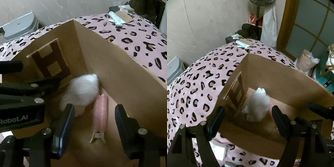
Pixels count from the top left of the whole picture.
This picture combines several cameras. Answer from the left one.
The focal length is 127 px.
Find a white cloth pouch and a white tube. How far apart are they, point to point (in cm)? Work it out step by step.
White cloth pouch: pixel (81, 94), depth: about 23.2 cm
White tube: pixel (117, 19), depth: about 49.4 cm
Difference across the image: about 29.5 cm
Depth difference = 49.4 - 23.2 = 26.2 cm
Straight-line distance = sqrt(difference across the image^2 + depth difference^2) = sqrt(29.5^2 + 26.2^2) = 39.5 cm
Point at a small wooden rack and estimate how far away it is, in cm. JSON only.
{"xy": [51, 63], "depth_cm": 22.0}
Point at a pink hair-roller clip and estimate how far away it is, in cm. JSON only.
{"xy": [101, 114], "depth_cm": 24.3}
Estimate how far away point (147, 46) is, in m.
0.377
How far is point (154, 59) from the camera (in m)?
0.339
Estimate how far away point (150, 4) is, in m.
0.876
